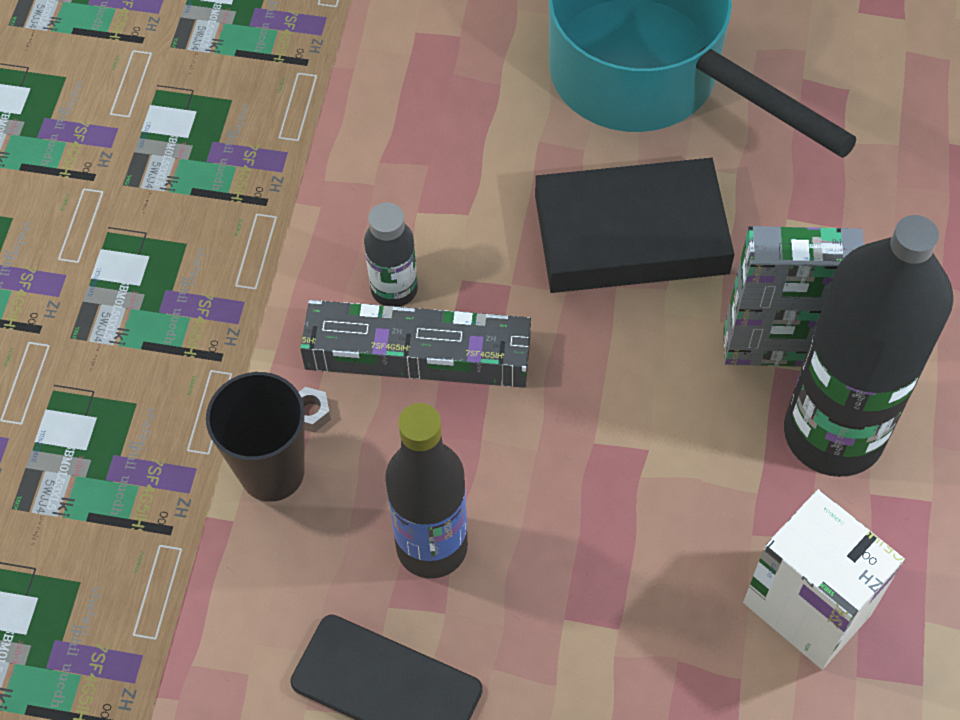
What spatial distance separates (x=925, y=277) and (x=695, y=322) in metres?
0.329

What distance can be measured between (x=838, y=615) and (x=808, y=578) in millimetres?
36

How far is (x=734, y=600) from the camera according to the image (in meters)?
1.313

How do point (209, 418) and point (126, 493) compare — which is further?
point (126, 493)

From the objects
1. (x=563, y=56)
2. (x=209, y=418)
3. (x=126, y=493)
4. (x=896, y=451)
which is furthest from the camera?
(x=126, y=493)

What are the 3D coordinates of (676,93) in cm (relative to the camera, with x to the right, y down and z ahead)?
(18.3, -24.8, 149.5)

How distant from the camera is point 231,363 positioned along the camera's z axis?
222.7 centimetres

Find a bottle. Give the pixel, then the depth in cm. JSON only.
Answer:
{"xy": [390, 256], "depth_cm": 137.6}

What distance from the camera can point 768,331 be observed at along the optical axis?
4.469ft

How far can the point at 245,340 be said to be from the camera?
2244 mm

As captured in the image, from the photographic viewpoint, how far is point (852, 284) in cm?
116.3

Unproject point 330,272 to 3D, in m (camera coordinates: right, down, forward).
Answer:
(-0.136, -0.080, 1.467)

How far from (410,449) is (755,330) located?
36.6 cm

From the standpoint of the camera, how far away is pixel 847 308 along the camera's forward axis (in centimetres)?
116.7

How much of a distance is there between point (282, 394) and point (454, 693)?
0.277 meters

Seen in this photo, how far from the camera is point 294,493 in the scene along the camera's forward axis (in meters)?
1.363

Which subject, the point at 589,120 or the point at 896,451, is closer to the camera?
the point at 896,451

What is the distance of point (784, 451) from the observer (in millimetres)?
1376
